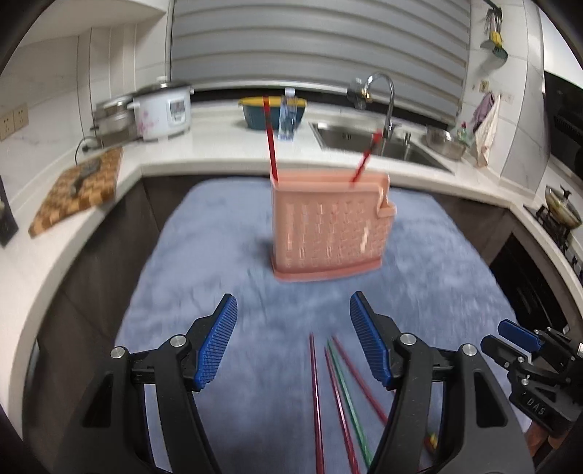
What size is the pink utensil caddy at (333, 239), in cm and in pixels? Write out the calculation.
Actual size ≈ 16.5 cm
Endpoints: (333, 170), (334, 278)
Size in pixels = sqrt((334 - 333)^2 + (278 - 170)^2) = 108 px
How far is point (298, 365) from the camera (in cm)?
23.5
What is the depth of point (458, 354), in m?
0.06
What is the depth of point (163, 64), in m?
0.75
